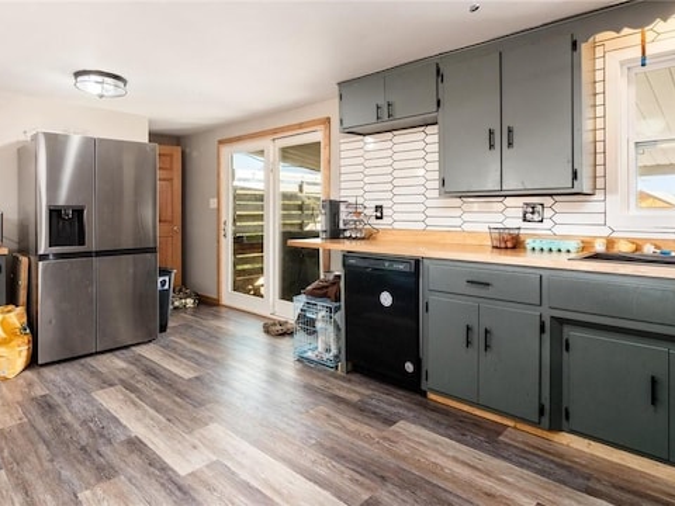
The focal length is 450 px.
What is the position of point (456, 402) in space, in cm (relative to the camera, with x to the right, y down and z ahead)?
(71, 90, 269)

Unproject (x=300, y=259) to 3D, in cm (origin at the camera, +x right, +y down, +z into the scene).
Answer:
(-39, 7, 479)

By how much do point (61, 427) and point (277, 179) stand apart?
308cm

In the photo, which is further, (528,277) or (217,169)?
(217,169)

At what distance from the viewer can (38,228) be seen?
346 cm

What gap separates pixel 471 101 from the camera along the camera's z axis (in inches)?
111

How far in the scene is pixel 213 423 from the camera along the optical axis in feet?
8.28

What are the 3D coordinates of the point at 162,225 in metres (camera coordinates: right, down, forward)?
(-2.23, -0.35, 5.83)

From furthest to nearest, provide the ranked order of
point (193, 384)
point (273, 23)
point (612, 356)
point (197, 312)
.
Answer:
point (197, 312) → point (193, 384) → point (273, 23) → point (612, 356)

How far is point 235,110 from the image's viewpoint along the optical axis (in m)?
4.68

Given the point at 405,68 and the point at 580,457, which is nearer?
the point at 580,457

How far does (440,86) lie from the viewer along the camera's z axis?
9.81 ft

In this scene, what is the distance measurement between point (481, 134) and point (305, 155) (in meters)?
2.19

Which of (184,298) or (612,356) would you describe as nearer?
(612,356)

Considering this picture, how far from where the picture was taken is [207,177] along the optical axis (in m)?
5.80

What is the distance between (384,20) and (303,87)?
143 centimetres

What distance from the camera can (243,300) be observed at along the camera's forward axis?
17.6 feet

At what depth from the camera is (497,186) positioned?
2.75 metres

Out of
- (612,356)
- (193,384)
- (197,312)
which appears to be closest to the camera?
(612,356)

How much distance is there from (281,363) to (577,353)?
2.11 m

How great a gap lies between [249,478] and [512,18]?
2693 millimetres

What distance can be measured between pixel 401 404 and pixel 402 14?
225 cm

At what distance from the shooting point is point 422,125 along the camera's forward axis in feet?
11.1
